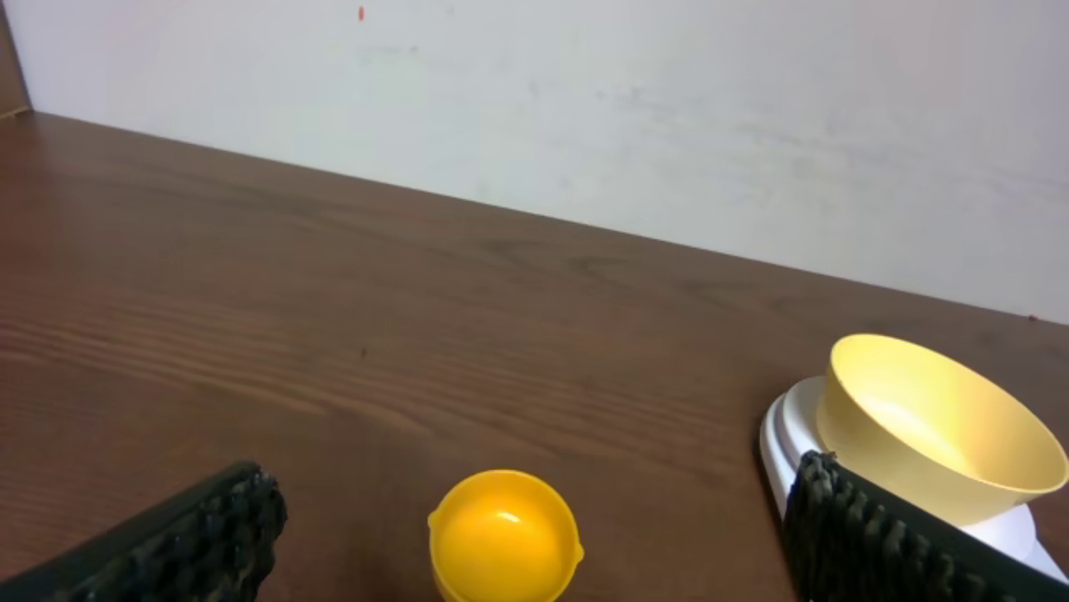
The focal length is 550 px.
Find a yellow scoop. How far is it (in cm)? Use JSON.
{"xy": [506, 550], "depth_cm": 25.2}
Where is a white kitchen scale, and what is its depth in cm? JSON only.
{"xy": [1004, 532], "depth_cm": 28.8}
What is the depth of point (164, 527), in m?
0.069
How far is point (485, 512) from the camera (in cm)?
25.7
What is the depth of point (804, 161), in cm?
57.3
